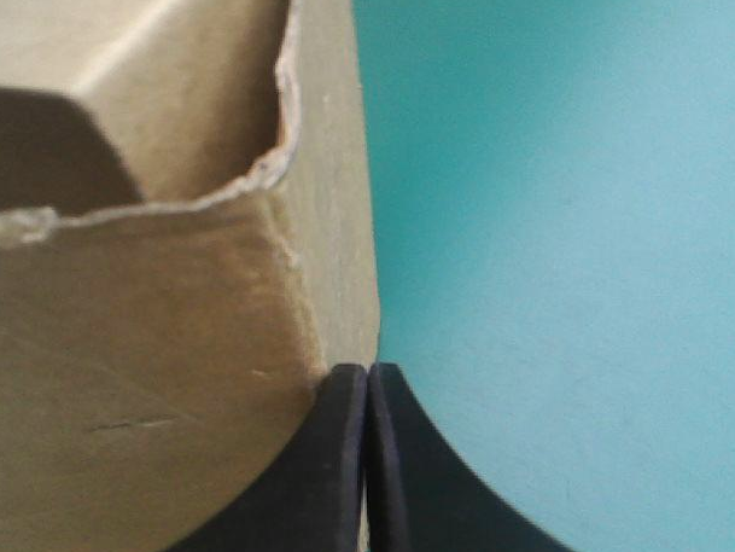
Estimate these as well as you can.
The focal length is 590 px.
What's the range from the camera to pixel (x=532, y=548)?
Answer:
0.064 meters
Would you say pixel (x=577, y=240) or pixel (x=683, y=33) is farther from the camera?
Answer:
pixel (x=683, y=33)
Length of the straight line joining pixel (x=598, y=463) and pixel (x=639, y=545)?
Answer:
0.031 meters
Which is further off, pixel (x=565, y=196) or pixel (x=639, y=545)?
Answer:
pixel (x=565, y=196)
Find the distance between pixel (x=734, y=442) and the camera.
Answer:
0.239 meters
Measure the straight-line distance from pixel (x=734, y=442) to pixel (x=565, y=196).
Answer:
0.125 meters
